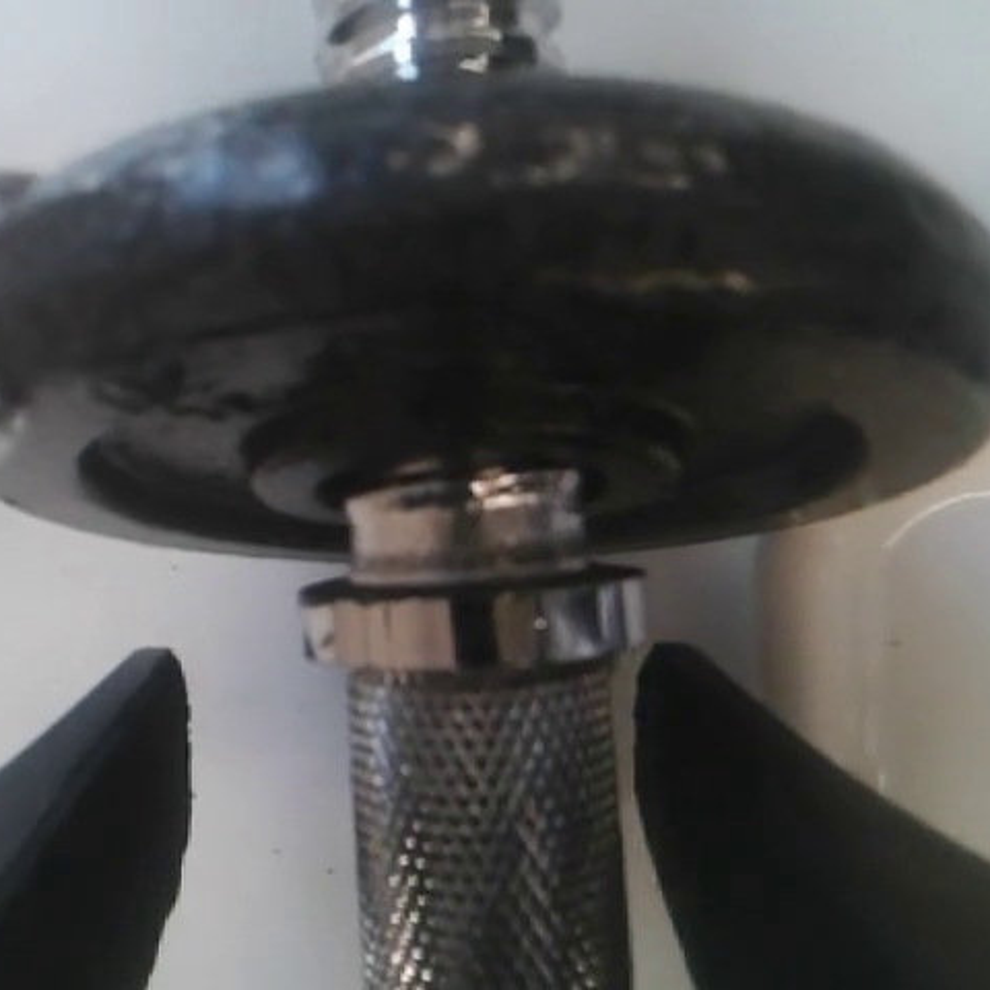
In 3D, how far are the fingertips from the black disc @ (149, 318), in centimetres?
I estimate 7.4 centimetres.
